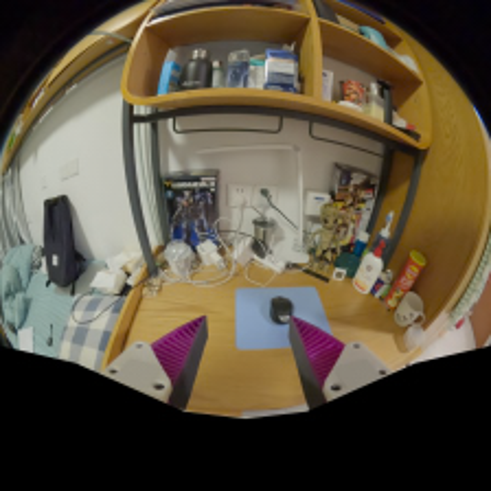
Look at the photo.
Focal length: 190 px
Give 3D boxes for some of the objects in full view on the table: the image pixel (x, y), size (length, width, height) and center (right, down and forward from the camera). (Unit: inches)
- white power strip: [275, 264], [4.4, 1.4, 1.6], [3.4, 2.7, 26.4] in

